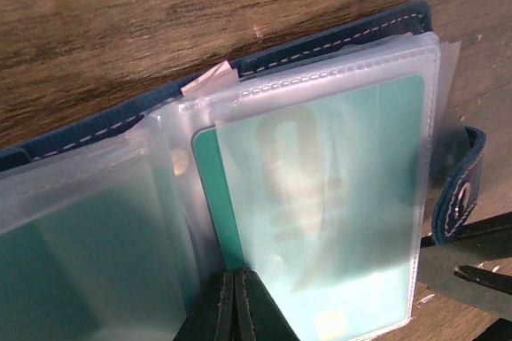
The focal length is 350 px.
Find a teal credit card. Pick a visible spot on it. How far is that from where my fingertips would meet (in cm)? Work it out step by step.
Where the fingertips would meet: pixel (234, 291), depth ≈ 9.5 cm
Teal credit card: pixel (314, 188), depth ≈ 8.4 cm
Ahead = object depth - fingertip depth = 8.4 - 9.5 = -1.1 cm
Right of the fingertips ≈ 1.9 cm
Down from the fingertips ≈ -2.9 cm
Total distance = √(ahead² + right² + down²) = √((-1.1)² + 1.9² + (-2.9)²) = 3.6 cm
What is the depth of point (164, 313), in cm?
8.3
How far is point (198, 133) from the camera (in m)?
0.070
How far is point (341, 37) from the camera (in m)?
0.081
